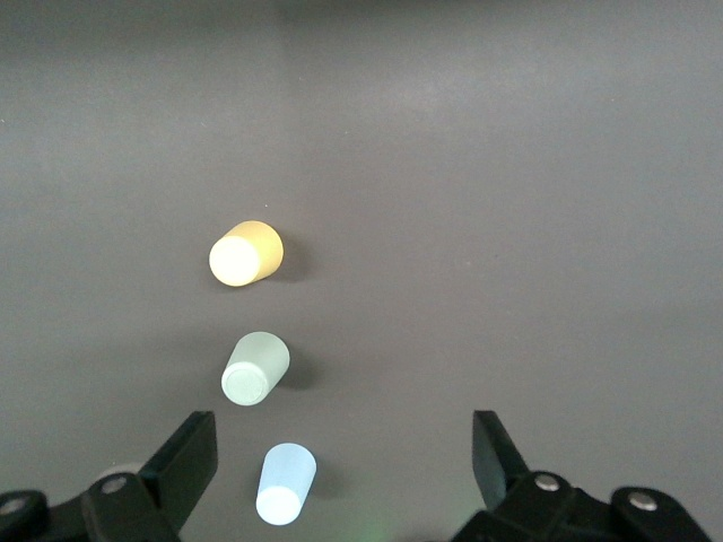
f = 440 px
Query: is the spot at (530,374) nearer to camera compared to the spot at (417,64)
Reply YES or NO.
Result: NO
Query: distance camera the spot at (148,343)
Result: As far as I can tell, the spot at (148,343) is 59.8 cm from the camera.
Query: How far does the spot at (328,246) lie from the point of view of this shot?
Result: As far as I can tell, the spot at (328,246) is 56.8 cm from the camera.
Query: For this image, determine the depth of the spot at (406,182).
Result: The scene depth at the spot at (406,182) is 55.0 cm.
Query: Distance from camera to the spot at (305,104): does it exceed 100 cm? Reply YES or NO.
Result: NO
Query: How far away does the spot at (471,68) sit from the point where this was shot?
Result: Measured from the camera, the spot at (471,68) is 52.1 cm away.
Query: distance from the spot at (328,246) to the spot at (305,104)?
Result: The actual distance between the spot at (328,246) and the spot at (305,104) is close to 17.7 cm.
